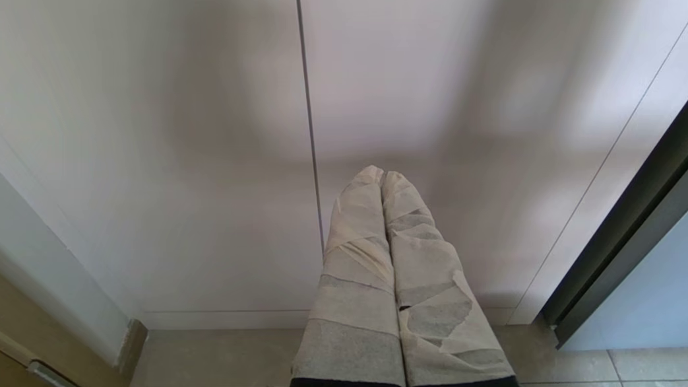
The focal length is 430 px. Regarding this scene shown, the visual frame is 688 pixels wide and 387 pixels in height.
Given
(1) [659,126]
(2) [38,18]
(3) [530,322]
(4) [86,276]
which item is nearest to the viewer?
(2) [38,18]

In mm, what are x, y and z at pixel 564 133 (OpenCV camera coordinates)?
(324, -88, 630)

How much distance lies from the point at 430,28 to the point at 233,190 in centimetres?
39.1

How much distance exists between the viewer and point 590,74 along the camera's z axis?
0.558 m

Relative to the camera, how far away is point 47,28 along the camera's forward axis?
48.7 cm

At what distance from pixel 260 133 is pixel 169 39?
0.167 m

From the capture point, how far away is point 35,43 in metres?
0.499

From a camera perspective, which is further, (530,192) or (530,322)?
(530,322)

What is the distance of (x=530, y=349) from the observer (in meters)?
1.058

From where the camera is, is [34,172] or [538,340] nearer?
[34,172]

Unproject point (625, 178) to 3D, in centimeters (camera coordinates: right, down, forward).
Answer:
(46.5, -2.4, 70.5)

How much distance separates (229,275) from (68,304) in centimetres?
29.8

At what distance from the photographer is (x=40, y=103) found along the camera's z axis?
1.831ft

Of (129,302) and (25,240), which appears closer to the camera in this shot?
(25,240)

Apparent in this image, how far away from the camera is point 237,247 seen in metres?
0.822

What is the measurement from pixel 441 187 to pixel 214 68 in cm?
39.2

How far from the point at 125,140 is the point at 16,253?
0.267 metres

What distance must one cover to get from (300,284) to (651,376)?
870mm

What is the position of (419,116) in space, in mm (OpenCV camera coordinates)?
(105, -107, 601)

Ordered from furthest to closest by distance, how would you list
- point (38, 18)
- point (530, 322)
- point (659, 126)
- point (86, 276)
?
1. point (530, 322)
2. point (86, 276)
3. point (659, 126)
4. point (38, 18)

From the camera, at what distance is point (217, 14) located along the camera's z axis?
19.11 inches

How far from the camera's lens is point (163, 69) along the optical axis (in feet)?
1.747

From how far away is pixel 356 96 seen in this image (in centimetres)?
57.4
